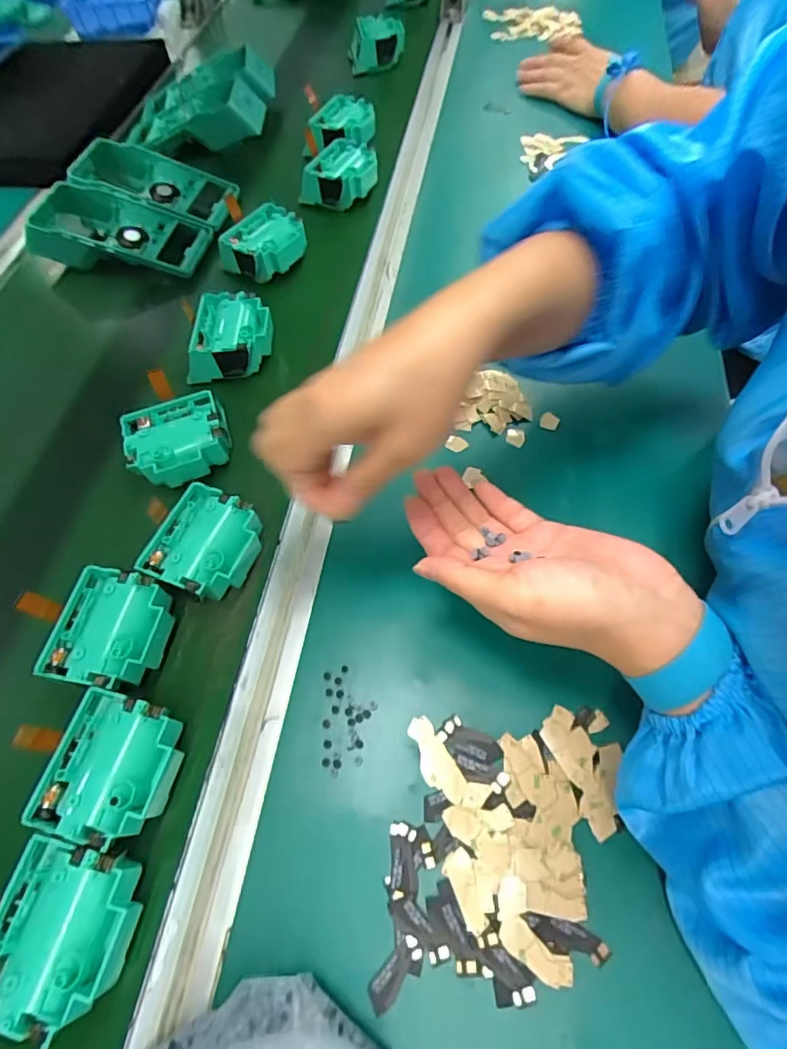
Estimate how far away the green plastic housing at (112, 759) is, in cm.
30.4
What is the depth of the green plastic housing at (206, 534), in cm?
36.8
